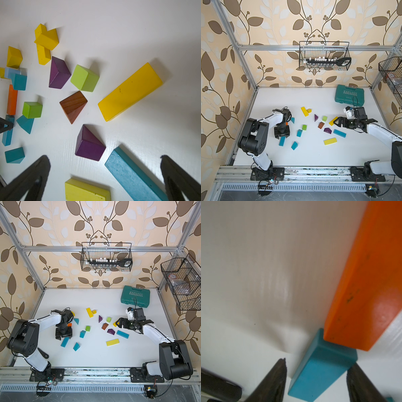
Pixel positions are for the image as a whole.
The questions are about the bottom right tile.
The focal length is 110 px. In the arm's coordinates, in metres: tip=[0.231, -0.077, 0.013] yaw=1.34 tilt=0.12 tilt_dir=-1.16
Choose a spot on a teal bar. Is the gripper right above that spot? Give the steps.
Teal bar: pixel (321, 375)
Spot straight below the gripper: (316, 364)
Offset right in the image ~ 0.005 m
Offset up in the image ~ -0.002 m
Image right, in the arm's axes = (cos(yaw), sin(yaw)) = (cos(1.34), sin(1.34)) = (0.229, 0.973)
Image up, in the arm's axes = (-sin(yaw), cos(yaw)) = (-0.973, 0.229)
Move = offset right * image right + offset up * image up = 0.005 * (0.229, 0.973) + (-0.002) * (-0.973, 0.229) = (0.003, 0.004) m
Goal = tip + move = (0.231, -0.077) + (0.003, 0.004) = (0.234, -0.073) m
Length of the move = sqrt(0.003**2 + 0.004**2) = 0.005 m
Lined up (within 0.02 m)? 0.005 < 0.02, so yes
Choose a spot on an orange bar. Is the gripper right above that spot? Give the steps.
Orange bar: pixel (382, 279)
Spot straight below the gripper: (316, 364)
Offset right in the image ~ 0.027 m
Offset up in the image ~ 0.076 m
Image right, in the arm's axes = (cos(yaw), sin(yaw)) = (cos(1.34), sin(1.34)) = (0.229, 0.973)
Image up, in the arm's axes = (-sin(yaw), cos(yaw)) = (-0.973, 0.229)
Move = offset right * image right + offset up * image up = 0.027 * (0.229, 0.973) + 0.076 * (-0.973, 0.229) = (-0.068, 0.044) m
Goal = tip + move = (0.231, -0.077) + (-0.068, 0.044) = (0.163, -0.033) m
Length of the move = sqrt((-0.068)**2 + 0.044**2) = 0.081 m
Lined up (within 0.02 m)? 0.081 >= 0.02, so no
